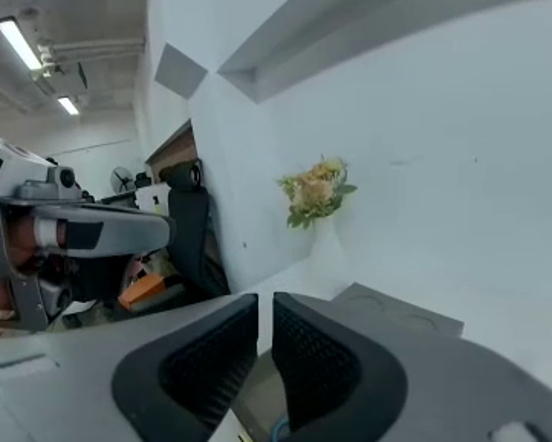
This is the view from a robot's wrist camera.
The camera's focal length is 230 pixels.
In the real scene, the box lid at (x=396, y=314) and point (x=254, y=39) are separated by 811 millimeters, point to point.
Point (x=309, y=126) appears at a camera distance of 714 millimeters.
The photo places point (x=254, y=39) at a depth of 577 millimeters.
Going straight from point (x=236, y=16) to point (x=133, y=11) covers 2751 millimeters.
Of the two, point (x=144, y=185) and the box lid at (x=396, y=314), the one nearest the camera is the box lid at (x=396, y=314).
